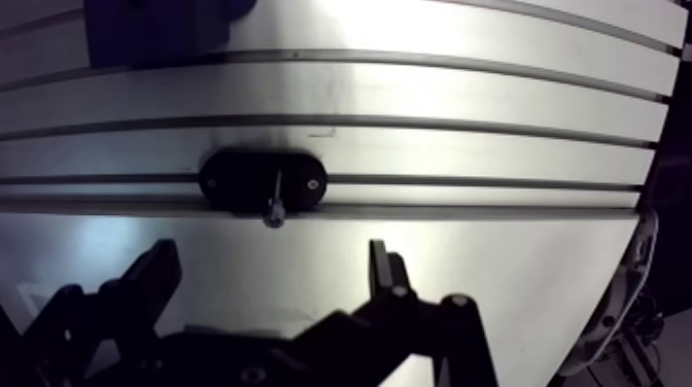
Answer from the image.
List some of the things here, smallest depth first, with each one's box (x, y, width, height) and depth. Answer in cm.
1. silver metal bolt: [451, 294, 18, 13], 11.8 cm
2. silver metal bolt: [264, 171, 22, 57], 27.5 cm
3. black oval mounting plate: [198, 148, 129, 66], 30.5 cm

